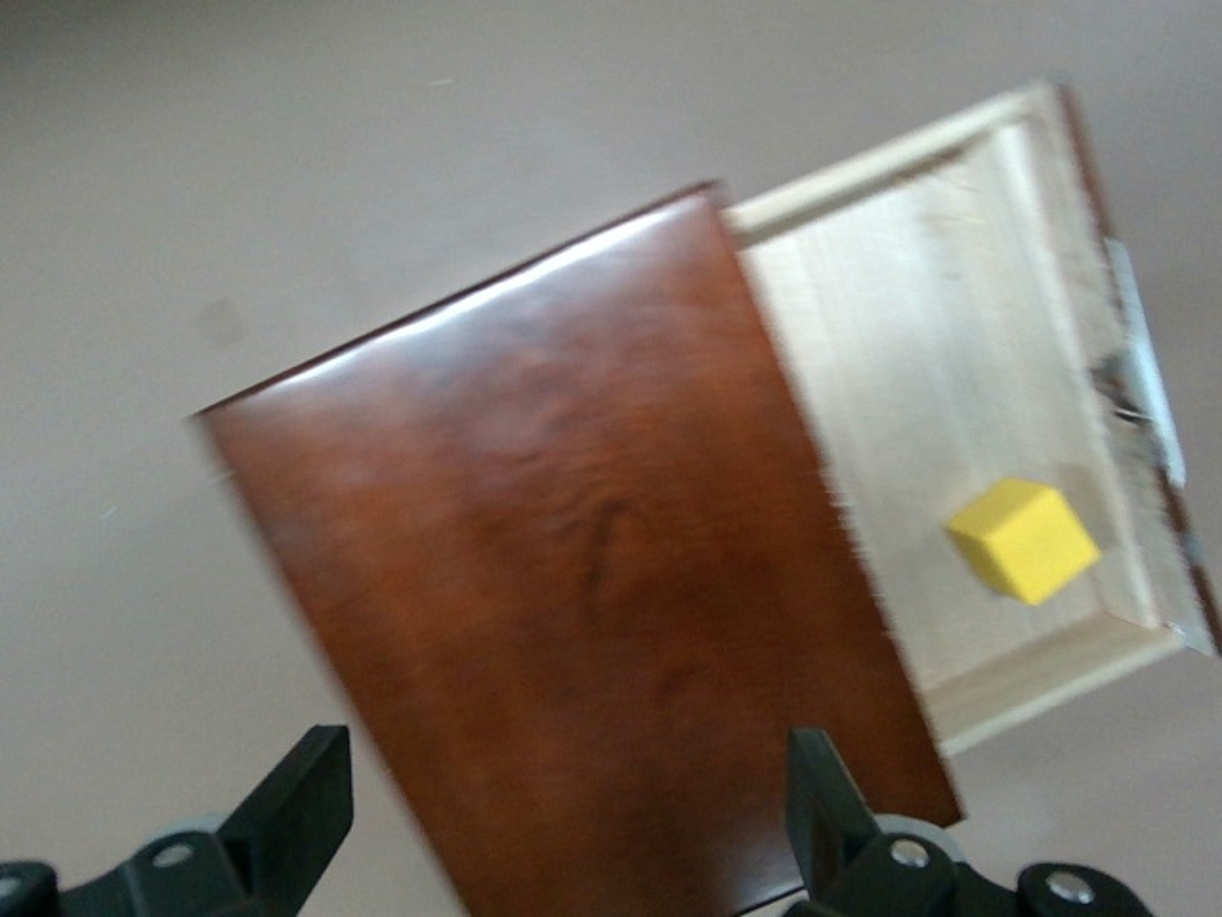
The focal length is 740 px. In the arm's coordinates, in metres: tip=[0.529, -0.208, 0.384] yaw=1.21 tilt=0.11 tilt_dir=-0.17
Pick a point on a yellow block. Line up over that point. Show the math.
Yellow block: pixel (1020, 535)
Where the gripper would land: (586, 526)
Offset right in the picture ≈ 0.237 m
Offset up in the picture ≈ -0.027 m
Picture right, in the arm's axes = (cos(yaw), sin(yaw)) = (cos(1.21), sin(1.21)) = (0.353, 0.936)
Picture up, in the arm's axes = (-sin(yaw), cos(yaw)) = (-0.936, 0.353)
Move = offset right × picture right + offset up × picture up = 0.237 × (0.353, 0.936) + (-0.027) × (-0.936, 0.353) = (0.109, 0.212) m
Goal = tip + move = (0.529, -0.208) + (0.109, 0.212) = (0.638, 0.004) m
Length of the move = √(0.109² + 0.212²) = 0.238 m
Already lined up (within 0.02 m)? 0.238 ≥ 0.02, so no
